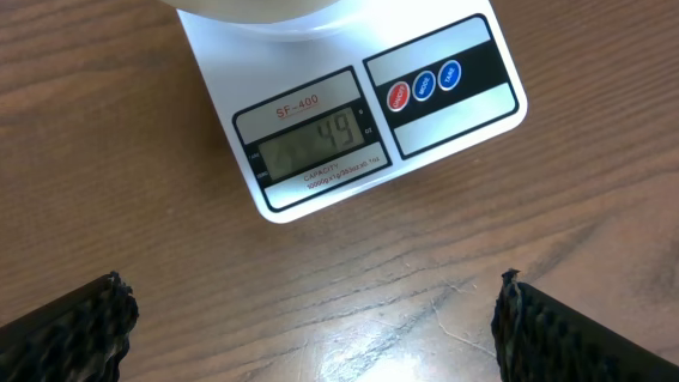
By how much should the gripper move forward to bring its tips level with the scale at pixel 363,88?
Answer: 12.5 centimetres
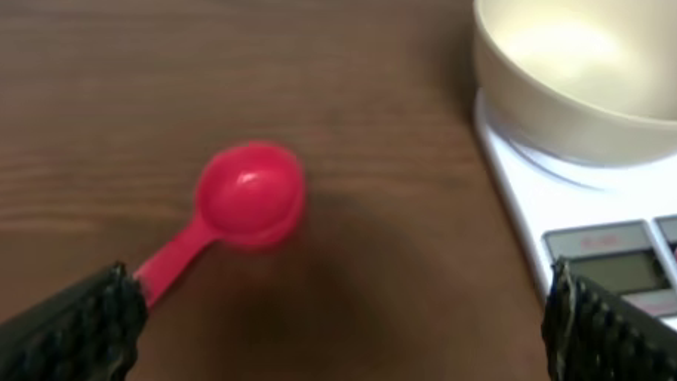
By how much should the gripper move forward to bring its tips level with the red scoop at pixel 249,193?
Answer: 18.7 centimetres
